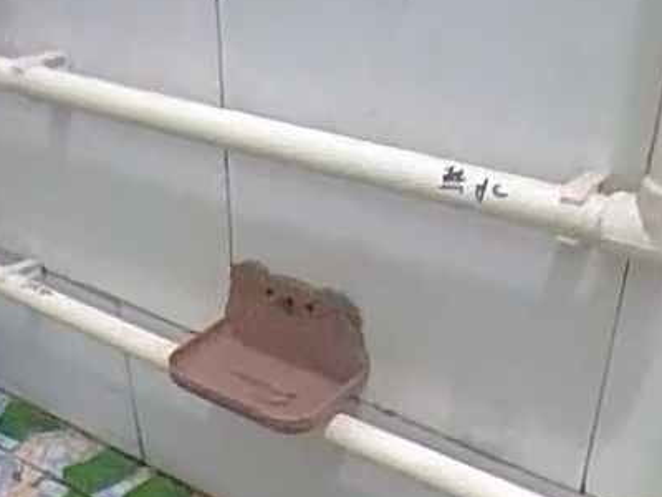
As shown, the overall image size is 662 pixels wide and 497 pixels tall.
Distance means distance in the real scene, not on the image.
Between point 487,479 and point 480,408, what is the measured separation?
0.350ft

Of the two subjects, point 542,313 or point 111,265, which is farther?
point 111,265

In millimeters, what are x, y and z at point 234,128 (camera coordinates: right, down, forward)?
(-62, -75, 617)

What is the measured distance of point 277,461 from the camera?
0.839 metres

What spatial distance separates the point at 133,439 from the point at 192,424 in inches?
3.40

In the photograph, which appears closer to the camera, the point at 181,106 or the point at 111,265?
the point at 181,106

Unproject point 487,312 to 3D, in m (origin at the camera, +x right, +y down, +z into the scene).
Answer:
(0.108, 0.045, 0.671)

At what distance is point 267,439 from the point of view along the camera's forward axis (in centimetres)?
83.5

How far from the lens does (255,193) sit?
0.676 metres

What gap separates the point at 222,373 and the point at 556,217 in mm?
295

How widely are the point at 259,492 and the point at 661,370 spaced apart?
0.408 metres

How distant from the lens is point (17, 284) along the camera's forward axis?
2.753 ft

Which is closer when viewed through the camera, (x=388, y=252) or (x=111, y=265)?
(x=388, y=252)

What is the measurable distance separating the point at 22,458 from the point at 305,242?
1.450ft

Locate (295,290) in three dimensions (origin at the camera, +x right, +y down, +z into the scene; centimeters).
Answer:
(-2.7, 3.2, 70.2)

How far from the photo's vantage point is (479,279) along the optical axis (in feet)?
2.123

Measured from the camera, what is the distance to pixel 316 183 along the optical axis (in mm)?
637

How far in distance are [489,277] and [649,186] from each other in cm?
17.4

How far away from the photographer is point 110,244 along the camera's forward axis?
84.3 centimetres

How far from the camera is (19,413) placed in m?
1.022

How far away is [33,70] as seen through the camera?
712mm
